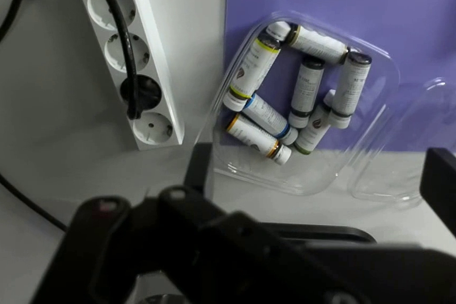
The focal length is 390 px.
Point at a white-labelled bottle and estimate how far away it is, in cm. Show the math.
Position in the image: (359, 61)
Endpoints: (336, 126), (361, 52)
Span in the image = sqrt((361 - 336)^2 + (126 - 52)^2) = 78 px
Physical span ≈ 8.0 cm
Depth = focal length * physical span / span in the image = 390 * 8.0 / 78 = 40.0 cm
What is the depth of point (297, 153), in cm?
47.6
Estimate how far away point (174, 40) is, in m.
0.39
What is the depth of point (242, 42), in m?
0.39
